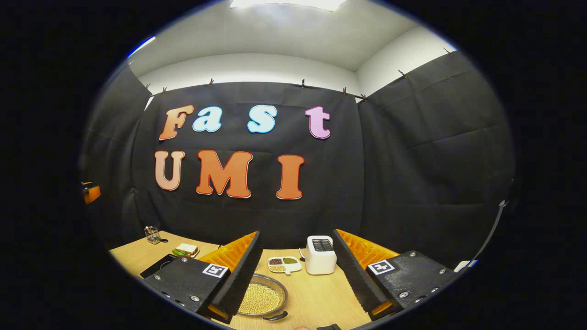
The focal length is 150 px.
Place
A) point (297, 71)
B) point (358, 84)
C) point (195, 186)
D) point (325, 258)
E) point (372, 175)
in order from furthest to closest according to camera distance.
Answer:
point (358, 84)
point (297, 71)
point (372, 175)
point (195, 186)
point (325, 258)

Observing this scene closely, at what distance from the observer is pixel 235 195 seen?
804mm

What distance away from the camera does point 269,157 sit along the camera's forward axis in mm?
863

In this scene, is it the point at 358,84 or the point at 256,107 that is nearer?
the point at 256,107

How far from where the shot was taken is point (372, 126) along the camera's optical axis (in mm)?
886

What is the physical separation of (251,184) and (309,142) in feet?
1.536

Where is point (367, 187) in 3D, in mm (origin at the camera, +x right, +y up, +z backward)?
(499, -149, -892)

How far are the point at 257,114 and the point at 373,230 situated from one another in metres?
1.136

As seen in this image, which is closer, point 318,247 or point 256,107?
point 318,247

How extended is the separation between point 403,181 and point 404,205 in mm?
149

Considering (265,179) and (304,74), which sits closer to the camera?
(265,179)

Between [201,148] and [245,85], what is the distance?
61.9cm

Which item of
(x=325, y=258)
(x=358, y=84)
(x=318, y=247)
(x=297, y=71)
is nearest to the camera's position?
(x=325, y=258)

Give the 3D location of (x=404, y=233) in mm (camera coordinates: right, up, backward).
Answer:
(596, -397, -537)

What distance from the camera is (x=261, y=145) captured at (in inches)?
33.76

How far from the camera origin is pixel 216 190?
78.1 centimetres

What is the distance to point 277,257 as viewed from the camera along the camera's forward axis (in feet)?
2.037

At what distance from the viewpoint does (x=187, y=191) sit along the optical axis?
742 millimetres

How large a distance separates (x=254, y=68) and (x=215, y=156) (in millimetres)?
1324

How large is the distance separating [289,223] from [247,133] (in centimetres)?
69.3

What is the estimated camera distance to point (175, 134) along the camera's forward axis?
2.465 ft

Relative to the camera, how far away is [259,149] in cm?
85.5

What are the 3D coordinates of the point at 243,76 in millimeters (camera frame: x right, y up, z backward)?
(-528, 1112, -1197)
